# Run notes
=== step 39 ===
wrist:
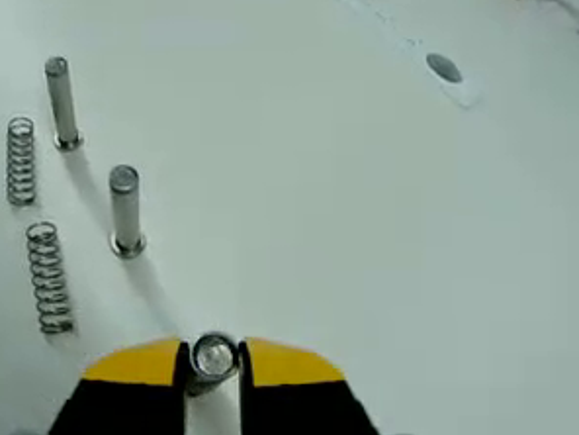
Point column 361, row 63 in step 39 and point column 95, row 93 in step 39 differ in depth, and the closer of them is point column 95, row 93 in step 39.
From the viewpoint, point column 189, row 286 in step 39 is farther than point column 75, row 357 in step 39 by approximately 3.4 centimetres.
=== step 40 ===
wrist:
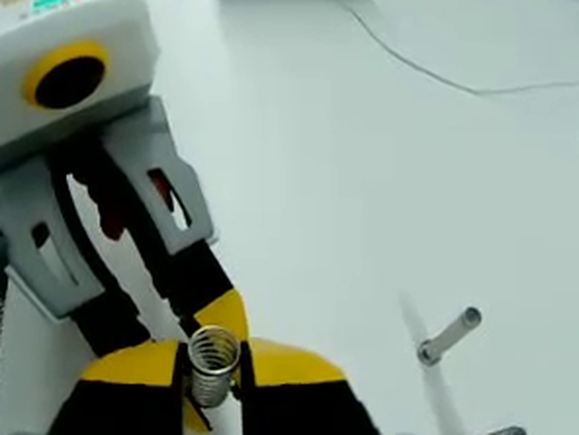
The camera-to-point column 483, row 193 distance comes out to 33.7 centimetres.
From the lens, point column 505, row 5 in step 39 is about 57.2 centimetres away.
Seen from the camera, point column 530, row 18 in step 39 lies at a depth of 58.6 centimetres.
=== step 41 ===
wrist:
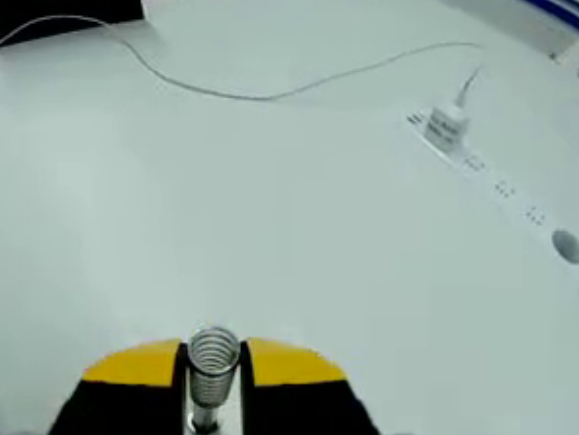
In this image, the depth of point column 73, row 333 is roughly 20.5 centimetres.
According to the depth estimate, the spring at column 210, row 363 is 12.1 centimetres from the camera.
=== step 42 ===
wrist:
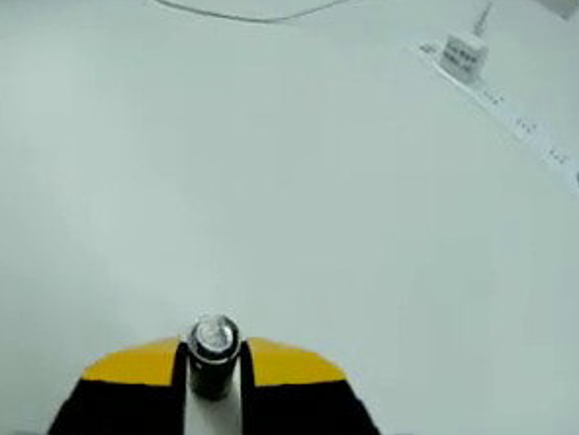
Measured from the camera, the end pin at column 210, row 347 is 11.3 centimetres away.
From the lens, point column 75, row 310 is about 15.9 centimetres away.
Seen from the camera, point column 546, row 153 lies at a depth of 30.7 centimetres.
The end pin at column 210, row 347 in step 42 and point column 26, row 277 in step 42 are 10.9 centimetres apart.
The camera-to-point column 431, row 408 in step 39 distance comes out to 19.4 centimetres.
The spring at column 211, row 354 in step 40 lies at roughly 12.2 centimetres from the camera.
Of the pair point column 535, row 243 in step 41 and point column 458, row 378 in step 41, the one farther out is point column 535, row 243 in step 41.
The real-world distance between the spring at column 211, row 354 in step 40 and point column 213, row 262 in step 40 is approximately 4.4 centimetres.
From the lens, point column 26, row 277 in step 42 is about 16.1 centimetres away.
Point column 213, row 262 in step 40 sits 15.7 centimetres from the camera.
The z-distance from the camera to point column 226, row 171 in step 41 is 32.3 centimetres.
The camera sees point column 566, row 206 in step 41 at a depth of 36.6 centimetres.
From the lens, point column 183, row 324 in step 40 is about 15.6 centimetres away.
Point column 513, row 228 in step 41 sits 33.0 centimetres from the camera.
